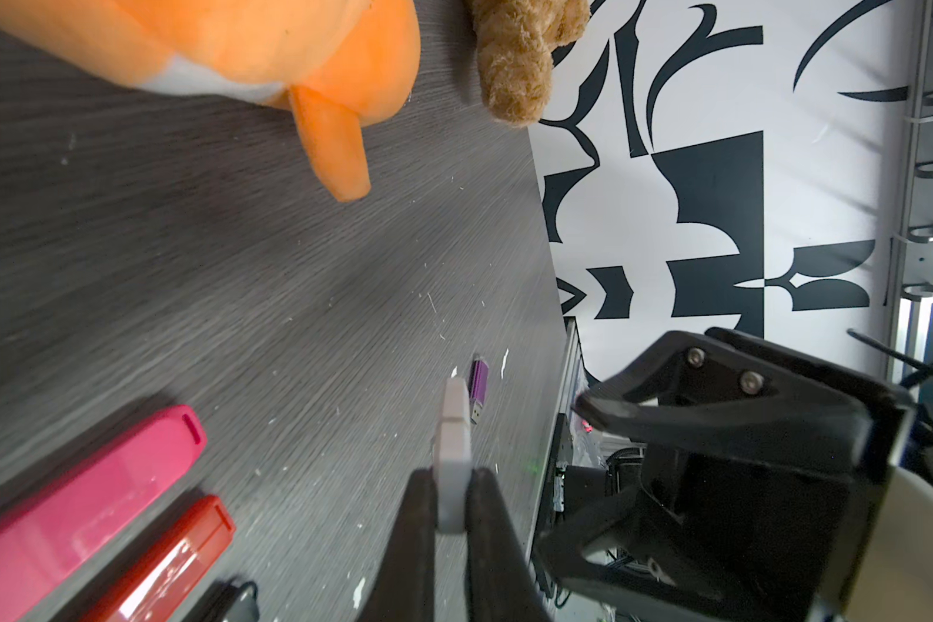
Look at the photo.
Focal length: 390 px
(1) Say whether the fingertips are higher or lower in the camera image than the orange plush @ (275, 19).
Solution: Lower.
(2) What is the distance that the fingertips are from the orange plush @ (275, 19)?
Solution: 4.2 in.
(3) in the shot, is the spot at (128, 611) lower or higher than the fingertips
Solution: Lower.
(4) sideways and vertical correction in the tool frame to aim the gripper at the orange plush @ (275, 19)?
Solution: 1.4 in left / 3.7 in up.
